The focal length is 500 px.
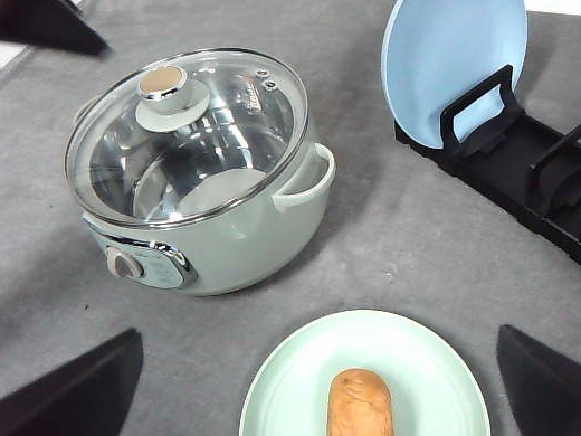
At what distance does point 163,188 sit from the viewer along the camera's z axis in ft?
1.901

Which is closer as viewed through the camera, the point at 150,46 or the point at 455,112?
the point at 455,112

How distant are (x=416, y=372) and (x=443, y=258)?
0.410ft

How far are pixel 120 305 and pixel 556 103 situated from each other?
555 millimetres

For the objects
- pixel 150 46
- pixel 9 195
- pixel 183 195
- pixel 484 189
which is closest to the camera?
pixel 484 189

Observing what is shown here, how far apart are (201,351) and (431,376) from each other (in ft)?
0.720

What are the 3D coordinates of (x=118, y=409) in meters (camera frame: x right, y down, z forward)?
(-0.033, 0.037, 0.100)

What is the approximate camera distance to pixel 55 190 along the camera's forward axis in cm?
68.4

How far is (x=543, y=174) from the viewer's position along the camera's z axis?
0.516 metres

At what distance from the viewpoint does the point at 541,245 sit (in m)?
0.489

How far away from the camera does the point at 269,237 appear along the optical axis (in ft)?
1.523

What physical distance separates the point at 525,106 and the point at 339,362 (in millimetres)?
389

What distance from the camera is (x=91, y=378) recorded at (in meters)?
0.100

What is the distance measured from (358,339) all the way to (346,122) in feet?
1.001

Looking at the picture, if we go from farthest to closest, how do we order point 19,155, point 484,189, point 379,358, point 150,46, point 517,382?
1. point 150,46
2. point 19,155
3. point 484,189
4. point 379,358
5. point 517,382

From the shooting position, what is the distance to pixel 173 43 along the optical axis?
851mm

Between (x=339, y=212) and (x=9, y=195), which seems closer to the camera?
(x=339, y=212)

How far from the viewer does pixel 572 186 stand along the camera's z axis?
1.644 feet

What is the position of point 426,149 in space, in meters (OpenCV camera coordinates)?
(0.157, -0.080, 0.578)

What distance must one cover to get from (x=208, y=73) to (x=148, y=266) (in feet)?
0.726

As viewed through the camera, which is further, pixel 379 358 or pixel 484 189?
pixel 484 189

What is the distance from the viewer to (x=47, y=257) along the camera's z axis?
0.615 meters

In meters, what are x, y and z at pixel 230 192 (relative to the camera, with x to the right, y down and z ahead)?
(-0.069, -0.029, 0.587)
